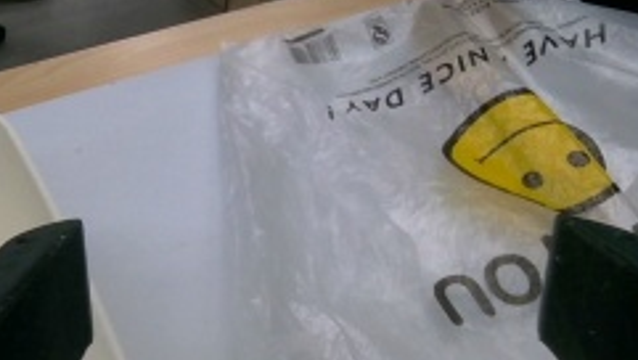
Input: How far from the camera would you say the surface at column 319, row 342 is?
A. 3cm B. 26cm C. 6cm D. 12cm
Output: B. 26cm
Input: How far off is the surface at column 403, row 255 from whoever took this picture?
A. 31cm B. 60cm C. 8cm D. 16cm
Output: A. 31cm
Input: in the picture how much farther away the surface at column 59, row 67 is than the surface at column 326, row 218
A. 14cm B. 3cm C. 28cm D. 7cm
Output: A. 14cm
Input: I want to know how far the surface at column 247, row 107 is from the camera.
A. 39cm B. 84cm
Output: A. 39cm
